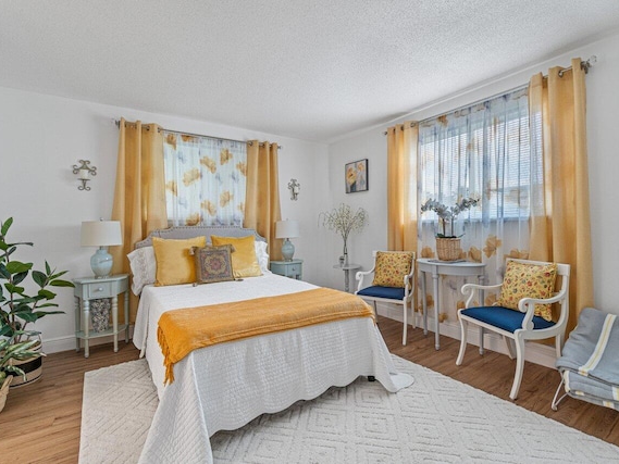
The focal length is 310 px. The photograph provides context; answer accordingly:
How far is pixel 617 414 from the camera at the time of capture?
2021 millimetres

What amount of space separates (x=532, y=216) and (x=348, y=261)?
263 cm

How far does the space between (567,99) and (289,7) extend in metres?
2.37

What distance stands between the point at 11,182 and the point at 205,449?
3303mm

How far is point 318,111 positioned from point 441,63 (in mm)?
1540

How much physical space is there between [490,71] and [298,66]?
1763mm

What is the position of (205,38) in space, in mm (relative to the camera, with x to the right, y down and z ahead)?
(-768, -1427, 2316)

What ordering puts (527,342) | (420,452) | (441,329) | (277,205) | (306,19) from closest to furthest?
(420,452) < (306,19) < (527,342) < (441,329) < (277,205)

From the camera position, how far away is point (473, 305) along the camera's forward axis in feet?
9.87

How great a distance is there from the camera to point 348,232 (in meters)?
4.81

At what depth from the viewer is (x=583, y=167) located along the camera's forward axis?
7.90ft

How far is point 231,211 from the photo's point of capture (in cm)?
434

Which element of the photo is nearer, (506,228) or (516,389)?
(516,389)

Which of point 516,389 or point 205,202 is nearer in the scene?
point 516,389

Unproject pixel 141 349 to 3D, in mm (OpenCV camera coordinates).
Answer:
(-1545, 1086, 2916)

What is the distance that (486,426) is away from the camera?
6.33 feet

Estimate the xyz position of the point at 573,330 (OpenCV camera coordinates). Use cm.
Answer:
(204, 76, 236)

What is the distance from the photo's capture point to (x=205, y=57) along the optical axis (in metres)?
2.57

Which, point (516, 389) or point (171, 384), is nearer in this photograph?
point (171, 384)

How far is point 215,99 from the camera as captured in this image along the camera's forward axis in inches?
134

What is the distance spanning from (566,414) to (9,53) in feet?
16.0

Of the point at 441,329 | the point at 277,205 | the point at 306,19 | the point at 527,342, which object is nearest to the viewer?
the point at 306,19

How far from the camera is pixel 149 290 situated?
301 centimetres
